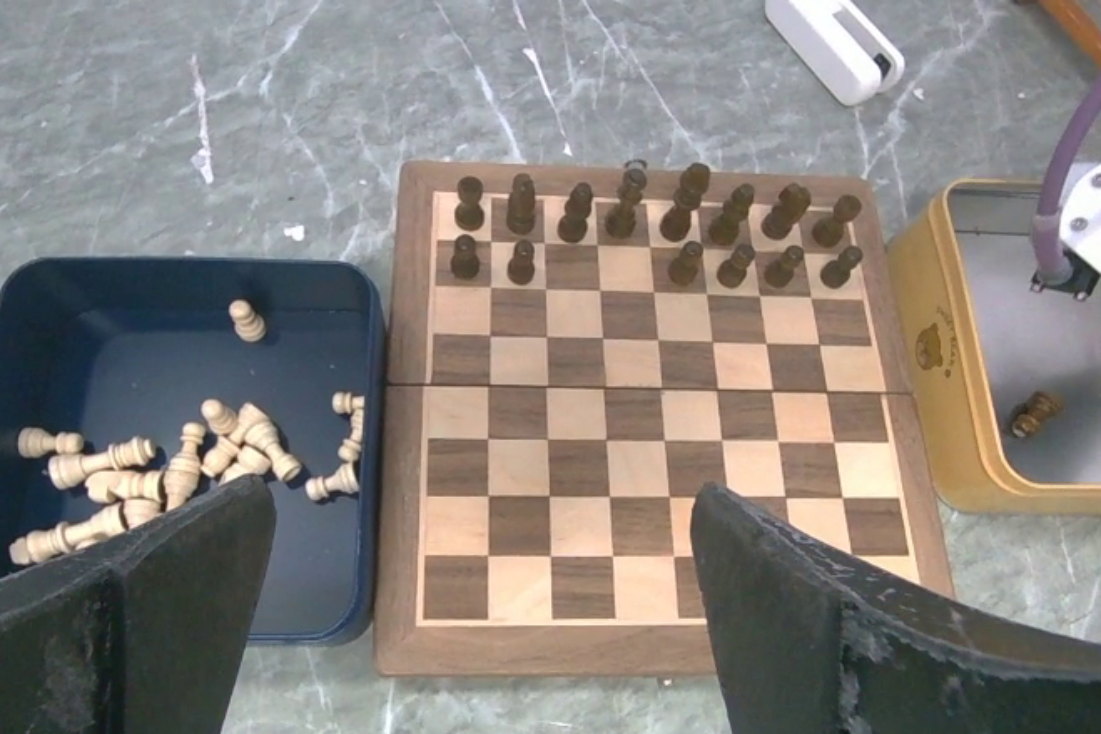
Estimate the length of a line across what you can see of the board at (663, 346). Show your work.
True size ≈ 28.8 cm
Endpoints: (662, 676), (665, 169)
Apparent size = √((665 - 662)² + (676 - 169)²) = 507 px
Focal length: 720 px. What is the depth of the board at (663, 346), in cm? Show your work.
Depth = focal length · true size / apparent size = 720 · 28.8 / 507 = 40.9 cm
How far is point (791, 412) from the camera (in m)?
0.387
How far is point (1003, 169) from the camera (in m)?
0.486
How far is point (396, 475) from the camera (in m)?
0.363
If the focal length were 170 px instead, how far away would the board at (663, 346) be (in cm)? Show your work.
Depth = focal length · true size / apparent size = 170 · 28.8 / 507 = 9.7 cm
